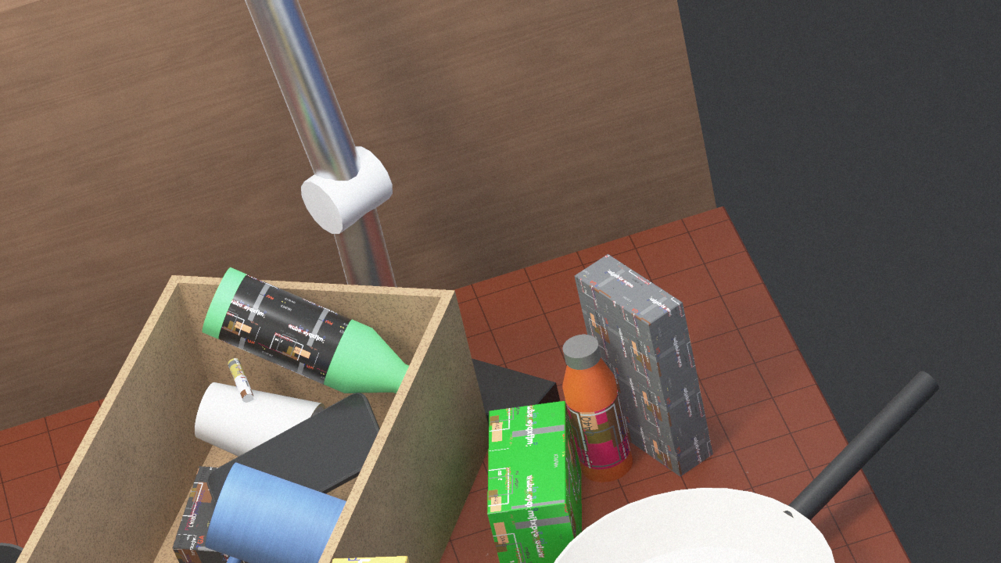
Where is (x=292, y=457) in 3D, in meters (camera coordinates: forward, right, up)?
(3.222, -0.173, -0.147)

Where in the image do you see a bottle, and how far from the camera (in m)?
[595,411], 3.222 m

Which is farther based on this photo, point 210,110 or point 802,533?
point 210,110

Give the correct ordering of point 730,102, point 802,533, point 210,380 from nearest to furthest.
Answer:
point 802,533, point 210,380, point 730,102

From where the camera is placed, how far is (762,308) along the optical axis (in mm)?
3410

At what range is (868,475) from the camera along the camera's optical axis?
4.435 metres

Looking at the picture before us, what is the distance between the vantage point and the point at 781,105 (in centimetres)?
500.9

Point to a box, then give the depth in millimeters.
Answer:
(647,362), 3192 millimeters

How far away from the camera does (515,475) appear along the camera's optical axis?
3.176 meters

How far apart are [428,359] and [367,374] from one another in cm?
6.2

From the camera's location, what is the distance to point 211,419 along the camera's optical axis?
3265mm

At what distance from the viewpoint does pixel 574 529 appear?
3175 millimetres

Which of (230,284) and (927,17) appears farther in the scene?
(927,17)

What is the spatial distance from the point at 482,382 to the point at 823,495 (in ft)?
1.180

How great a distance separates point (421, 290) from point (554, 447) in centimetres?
17.8

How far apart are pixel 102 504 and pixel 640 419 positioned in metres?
0.458

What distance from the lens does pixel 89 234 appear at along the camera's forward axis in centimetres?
348.9

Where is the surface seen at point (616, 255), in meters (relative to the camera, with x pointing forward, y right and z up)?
(3.506, 0.105, 0.024)

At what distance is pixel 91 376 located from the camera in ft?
11.754
